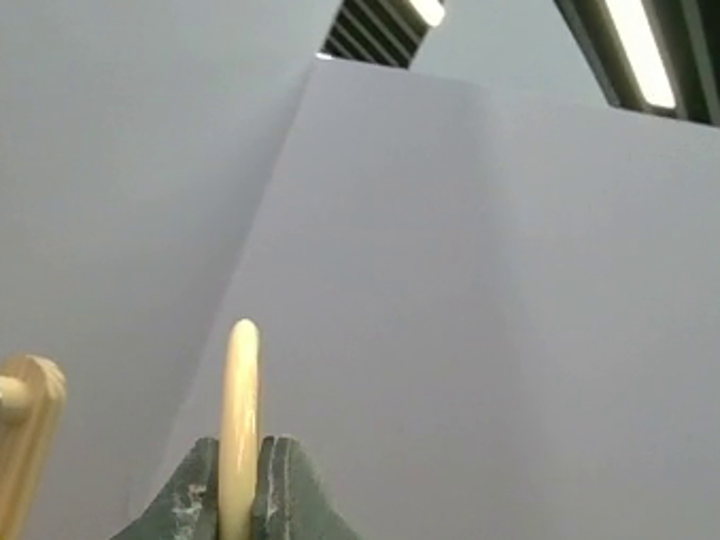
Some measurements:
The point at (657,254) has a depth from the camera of 82 centimeters.
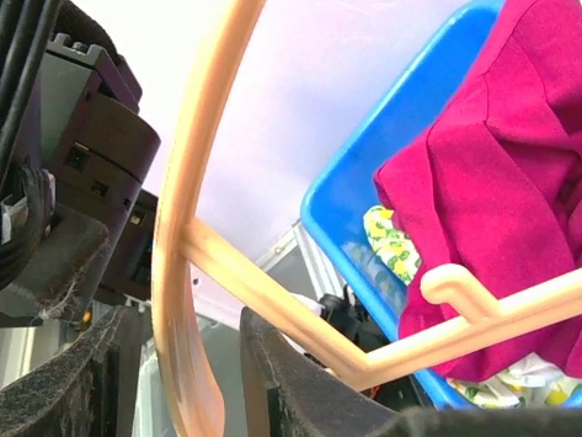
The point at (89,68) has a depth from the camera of 14 centimeters.
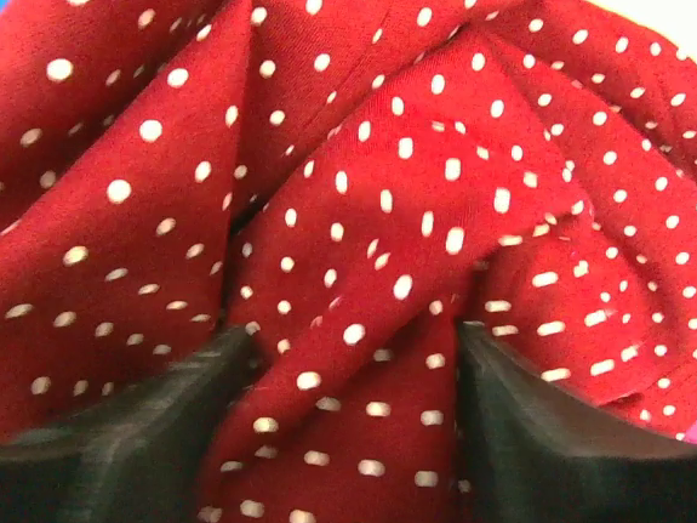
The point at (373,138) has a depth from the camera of 12 centimeters.
